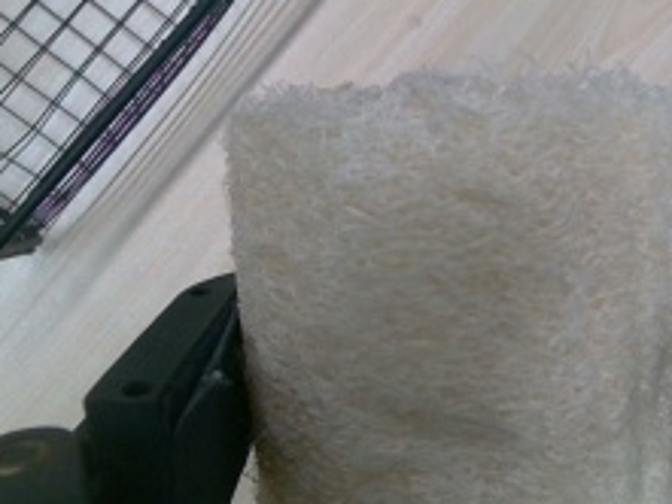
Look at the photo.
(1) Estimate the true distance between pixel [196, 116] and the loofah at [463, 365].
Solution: I'd say 22.1 cm.
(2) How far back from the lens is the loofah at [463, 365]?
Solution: About 7.1 cm.
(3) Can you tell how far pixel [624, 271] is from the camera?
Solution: I'd say 7.0 cm.
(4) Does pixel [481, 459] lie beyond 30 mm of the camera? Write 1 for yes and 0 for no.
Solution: 1
